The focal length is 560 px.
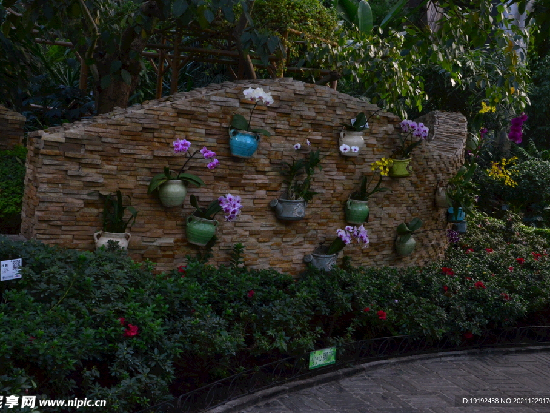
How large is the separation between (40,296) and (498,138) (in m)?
11.6

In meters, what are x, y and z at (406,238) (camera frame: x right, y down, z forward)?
(1.67, 0.41, 7.11)

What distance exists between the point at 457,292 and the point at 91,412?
167 inches

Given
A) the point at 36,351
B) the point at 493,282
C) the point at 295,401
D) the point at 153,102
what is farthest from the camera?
the point at 493,282

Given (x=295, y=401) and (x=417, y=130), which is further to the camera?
(x=417, y=130)

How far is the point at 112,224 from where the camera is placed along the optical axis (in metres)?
5.14

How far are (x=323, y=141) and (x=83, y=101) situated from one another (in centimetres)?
421

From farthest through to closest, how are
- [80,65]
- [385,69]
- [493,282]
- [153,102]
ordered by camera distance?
[80,65], [385,69], [493,282], [153,102]

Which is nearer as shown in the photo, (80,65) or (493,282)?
(493,282)

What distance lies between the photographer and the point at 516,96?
7588 millimetres

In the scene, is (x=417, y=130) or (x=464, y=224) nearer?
(x=417, y=130)

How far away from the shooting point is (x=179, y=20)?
6.58 metres

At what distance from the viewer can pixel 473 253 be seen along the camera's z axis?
7.97 meters

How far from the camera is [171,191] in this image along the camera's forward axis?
210 inches

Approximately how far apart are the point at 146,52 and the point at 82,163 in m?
4.90

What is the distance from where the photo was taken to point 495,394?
16.3 ft

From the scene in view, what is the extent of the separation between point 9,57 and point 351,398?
21.4 ft

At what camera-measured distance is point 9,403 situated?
10.3 ft

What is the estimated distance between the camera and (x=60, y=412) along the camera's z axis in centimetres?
342

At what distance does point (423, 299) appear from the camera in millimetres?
5886

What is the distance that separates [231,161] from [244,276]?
122 centimetres

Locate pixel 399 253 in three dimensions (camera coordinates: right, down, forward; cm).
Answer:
(161, 60, 722)

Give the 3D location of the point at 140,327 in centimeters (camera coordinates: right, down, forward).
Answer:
(-95, 86, 399)
